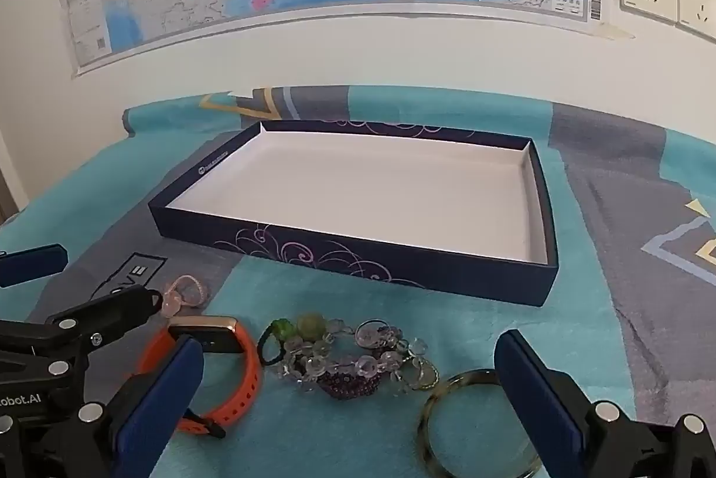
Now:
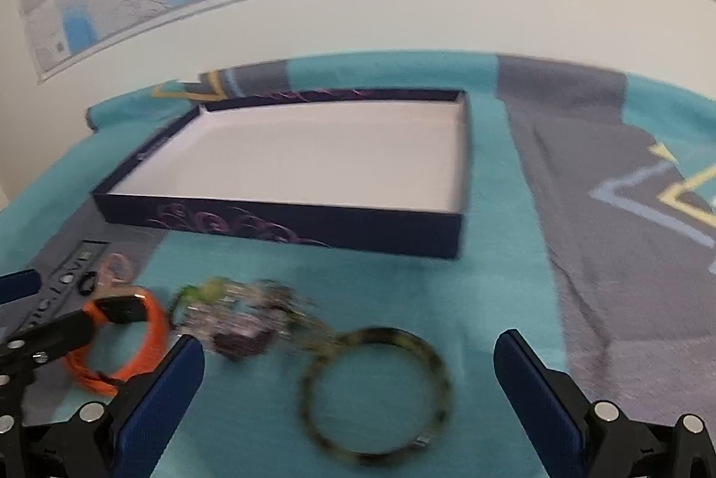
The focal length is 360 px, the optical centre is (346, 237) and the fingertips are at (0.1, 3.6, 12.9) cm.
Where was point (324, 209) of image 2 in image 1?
[419, 250]
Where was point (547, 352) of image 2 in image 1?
[621, 392]
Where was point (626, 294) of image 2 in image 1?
[675, 340]
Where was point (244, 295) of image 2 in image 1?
[346, 333]
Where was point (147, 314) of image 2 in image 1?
[243, 349]
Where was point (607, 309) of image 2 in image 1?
[662, 354]
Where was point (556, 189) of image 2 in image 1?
[613, 242]
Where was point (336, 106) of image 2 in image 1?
[403, 141]
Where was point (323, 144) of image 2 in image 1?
[395, 180]
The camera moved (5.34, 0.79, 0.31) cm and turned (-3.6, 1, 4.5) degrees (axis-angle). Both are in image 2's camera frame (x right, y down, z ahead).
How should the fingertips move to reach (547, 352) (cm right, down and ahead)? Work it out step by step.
Same point in image 1: (621, 392)
Lens distortion: too large to triangulate
Estimated depth ≈ 13.4 cm
Right of the camera ≈ 8.8 cm
Down from the camera ≈ 5.0 cm
From the fingertips = (right, down, depth) − fingertips = (8.8, 5.0, 13.4) − (0.1, 3.6, 12.9) = (8.7, 1.4, 0.5) cm
Between the fingers? no
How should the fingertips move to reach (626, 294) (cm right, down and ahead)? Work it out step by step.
Same point in image 1: (675, 340)
Lens distortion: too large to triangulate
Estimated depth ≈ 14.5 cm
Right of the camera ≈ 14.6 cm
Down from the camera ≈ 3.0 cm
From the fingertips = (right, down, depth) − fingertips = (14.6, 3.0, 14.5) − (0.1, 3.6, 12.9) = (14.5, -0.6, 1.6) cm
Between the fingers? no
